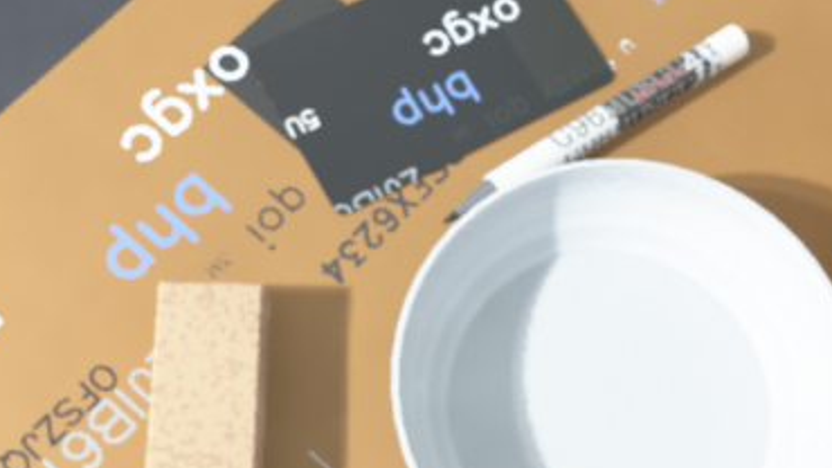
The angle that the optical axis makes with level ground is 69°.
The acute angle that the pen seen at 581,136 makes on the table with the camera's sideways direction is 34°.
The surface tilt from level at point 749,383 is 0°.
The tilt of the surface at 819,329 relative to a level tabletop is 70°.
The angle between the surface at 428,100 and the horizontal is 0°.
